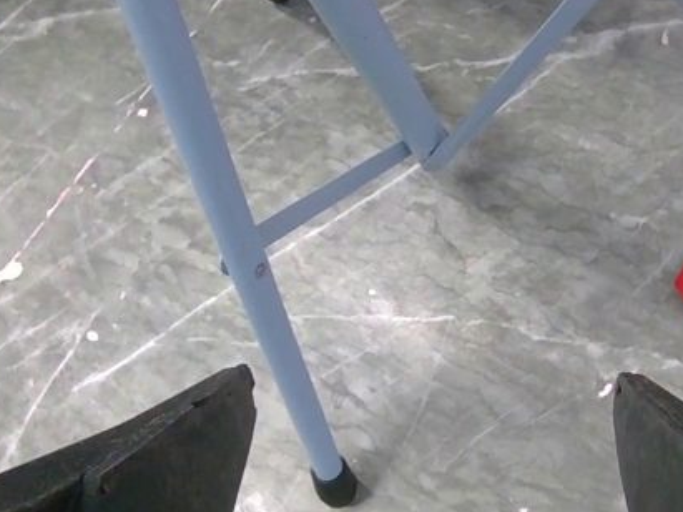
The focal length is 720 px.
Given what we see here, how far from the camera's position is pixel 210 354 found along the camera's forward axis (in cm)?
40.8

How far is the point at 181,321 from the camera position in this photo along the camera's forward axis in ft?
1.383

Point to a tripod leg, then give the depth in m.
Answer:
(240, 236), 0.233 m

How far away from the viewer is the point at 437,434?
1.128 ft

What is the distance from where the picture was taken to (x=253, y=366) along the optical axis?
39.5cm

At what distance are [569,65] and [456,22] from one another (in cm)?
7.3

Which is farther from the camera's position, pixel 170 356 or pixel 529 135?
pixel 170 356

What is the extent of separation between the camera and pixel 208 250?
430mm

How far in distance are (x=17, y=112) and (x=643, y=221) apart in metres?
0.413

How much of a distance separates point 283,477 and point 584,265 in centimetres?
18.5

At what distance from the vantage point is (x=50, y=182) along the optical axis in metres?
0.493

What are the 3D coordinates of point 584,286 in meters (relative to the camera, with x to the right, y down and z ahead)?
(0.118, 0.015, 0.338)

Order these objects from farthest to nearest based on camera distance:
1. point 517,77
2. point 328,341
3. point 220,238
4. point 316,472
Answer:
point 328,341
point 316,472
point 517,77
point 220,238

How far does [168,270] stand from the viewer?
0.436 meters

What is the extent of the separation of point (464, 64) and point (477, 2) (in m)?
0.040

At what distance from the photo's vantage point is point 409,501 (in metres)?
0.339

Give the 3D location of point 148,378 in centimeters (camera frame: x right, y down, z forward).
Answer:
(-10.5, 6.8, 41.8)

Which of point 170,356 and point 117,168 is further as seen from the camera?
point 117,168
